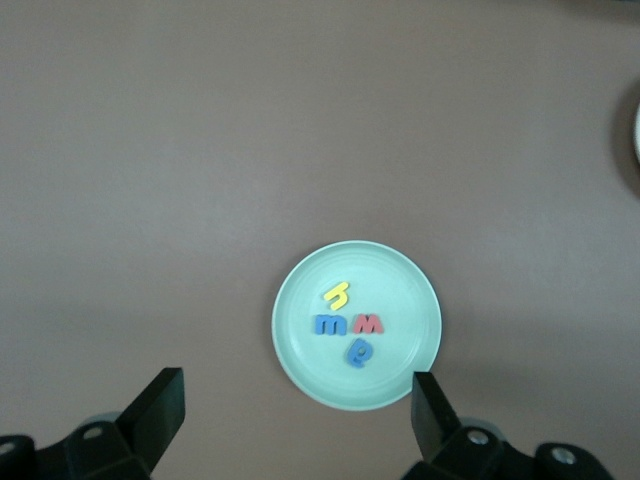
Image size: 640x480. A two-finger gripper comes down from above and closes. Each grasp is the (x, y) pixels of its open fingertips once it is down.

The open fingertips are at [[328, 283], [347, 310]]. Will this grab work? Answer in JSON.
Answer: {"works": true}

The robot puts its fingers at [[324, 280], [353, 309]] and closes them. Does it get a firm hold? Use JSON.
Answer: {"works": true}

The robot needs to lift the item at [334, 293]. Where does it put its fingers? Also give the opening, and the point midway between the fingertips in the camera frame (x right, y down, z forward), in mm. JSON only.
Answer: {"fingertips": [[328, 280], [351, 311]], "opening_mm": 48, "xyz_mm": [21, 64, 484]}

